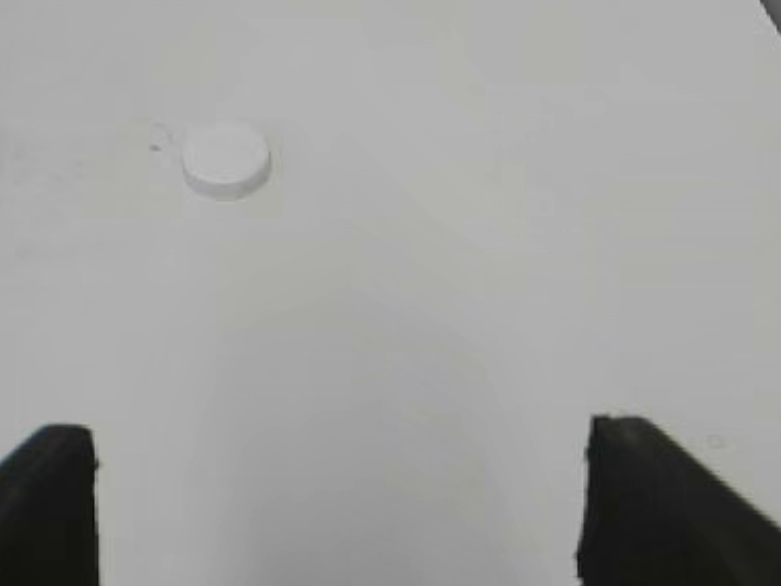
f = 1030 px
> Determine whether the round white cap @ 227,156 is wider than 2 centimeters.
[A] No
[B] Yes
[B] Yes
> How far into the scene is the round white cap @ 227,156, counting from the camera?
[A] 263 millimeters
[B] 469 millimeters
[B] 469 millimeters
